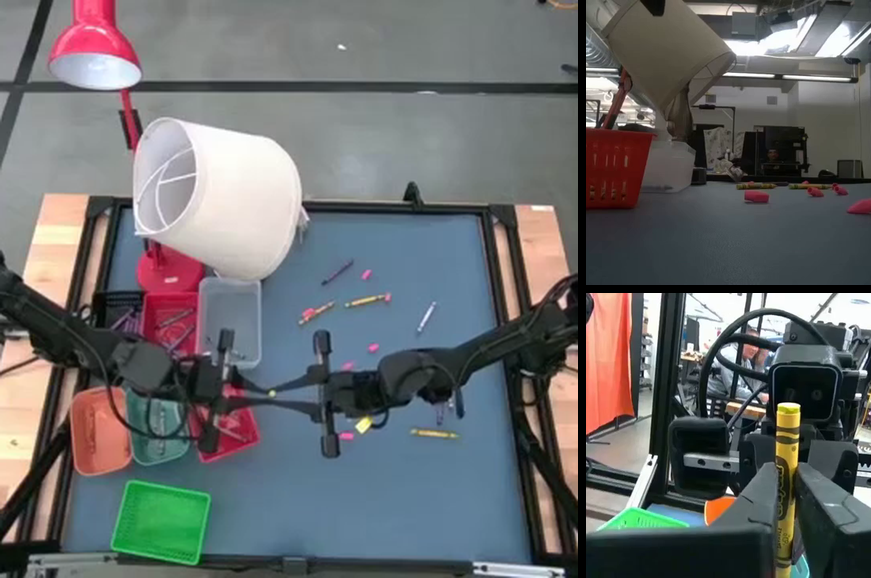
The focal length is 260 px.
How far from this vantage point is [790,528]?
0.343 feet

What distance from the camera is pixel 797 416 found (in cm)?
9.6

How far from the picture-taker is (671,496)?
56.9cm

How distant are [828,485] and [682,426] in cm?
13.0

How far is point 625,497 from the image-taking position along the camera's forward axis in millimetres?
577

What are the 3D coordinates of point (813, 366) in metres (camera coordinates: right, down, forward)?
(0.056, -0.046, 0.164)

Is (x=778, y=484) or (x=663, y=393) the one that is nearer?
(x=778, y=484)

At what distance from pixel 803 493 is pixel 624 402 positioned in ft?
12.18

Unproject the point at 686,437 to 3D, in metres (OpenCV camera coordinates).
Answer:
(-0.030, 0.001, 0.195)

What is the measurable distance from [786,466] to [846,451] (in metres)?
0.07

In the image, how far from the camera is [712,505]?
0.50 meters

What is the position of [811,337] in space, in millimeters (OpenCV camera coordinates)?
(66, -78, 197)

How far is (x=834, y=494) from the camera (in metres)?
0.07

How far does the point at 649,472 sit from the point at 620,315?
3.21 meters

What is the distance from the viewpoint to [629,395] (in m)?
3.53

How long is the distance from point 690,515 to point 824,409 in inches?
16.85

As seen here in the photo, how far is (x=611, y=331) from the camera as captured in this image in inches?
120.13

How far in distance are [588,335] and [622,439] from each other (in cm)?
112.0

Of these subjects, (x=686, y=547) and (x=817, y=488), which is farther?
(x=817, y=488)

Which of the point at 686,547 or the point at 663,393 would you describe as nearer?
the point at 686,547

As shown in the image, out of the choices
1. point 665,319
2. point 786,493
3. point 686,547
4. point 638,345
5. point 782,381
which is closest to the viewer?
point 686,547

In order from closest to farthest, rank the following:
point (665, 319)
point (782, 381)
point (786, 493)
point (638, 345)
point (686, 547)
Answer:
point (686, 547), point (786, 493), point (782, 381), point (665, 319), point (638, 345)

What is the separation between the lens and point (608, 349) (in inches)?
120.15
